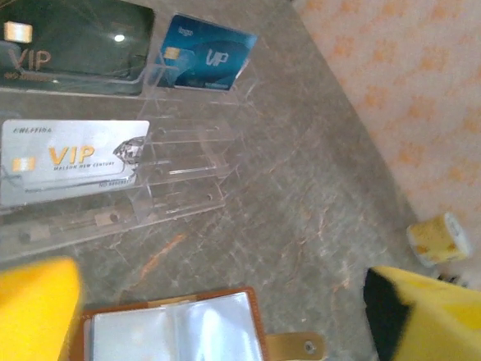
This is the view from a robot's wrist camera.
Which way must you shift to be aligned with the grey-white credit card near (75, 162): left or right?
Left.
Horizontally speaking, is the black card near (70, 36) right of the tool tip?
No.
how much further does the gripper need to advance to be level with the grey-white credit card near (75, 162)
About 10.8 centimeters.
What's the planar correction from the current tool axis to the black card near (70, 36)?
Left: 8.2 centimeters, up: 5.9 centimeters.
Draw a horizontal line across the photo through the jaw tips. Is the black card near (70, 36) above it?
Yes.
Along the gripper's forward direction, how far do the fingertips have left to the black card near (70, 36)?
About 11.8 centimeters.
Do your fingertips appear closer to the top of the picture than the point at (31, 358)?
Yes.
